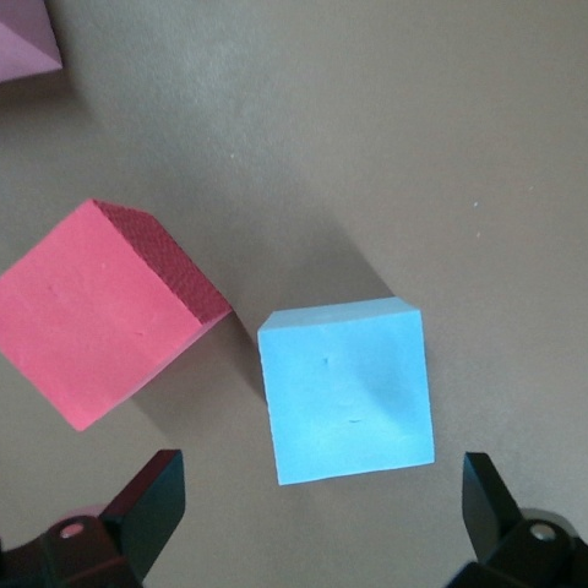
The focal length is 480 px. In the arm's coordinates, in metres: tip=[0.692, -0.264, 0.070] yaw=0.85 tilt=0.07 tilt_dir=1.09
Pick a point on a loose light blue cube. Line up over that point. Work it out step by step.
Loose light blue cube: at (347, 392)
Spot straight below the gripper: (323, 461)
Error right in the image ≈ 0.009 m
Error up in the image ≈ 0.026 m
Image right, in the arm's axes = (cos(yaw), sin(yaw)) = (cos(0.85), sin(0.85)) = (0.660, 0.751)
Image up, in the arm's axes = (-sin(yaw), cos(yaw)) = (-0.751, 0.660)
Move = error right × image right + error up × image up = 0.009 × (0.660, 0.751) + 0.026 × (-0.751, 0.660) = (-0.014, 0.024) m
Goal = tip + move = (0.692, -0.264) + (-0.014, 0.024) = (0.678, -0.240) m
Distance to move = √((-0.014)² + 0.024²) = 0.028 m
Lined up before moving (within 0.02 m)? 0.028 ≥ 0.02, so no
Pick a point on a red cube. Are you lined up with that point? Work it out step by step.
Red cube: at (92, 312)
Spot straight below the gripper: (323, 461)
Error right in the image ≈ -0.082 m
Error up in the image ≈ 0.058 m
Image right, in the arm's axes = (cos(yaw), sin(yaw)) = (cos(0.85), sin(0.85)) = (0.660, 0.751)
Image up, in the arm's axes = (-sin(yaw), cos(yaw)) = (-0.751, 0.660)
Move = error right × image right + error up × image up = -0.082 × (0.660, 0.751) + 0.058 × (-0.751, 0.660) = (-0.098, -0.023) m
Goal = tip + move = (0.692, -0.264) + (-0.098, -0.023) = (0.594, -0.287) m
Distance to move = √((-0.098)² + (-0.023)²) = 0.101 m
Lined up (within 0.02 m)? 0.101 ≥ 0.02, so no
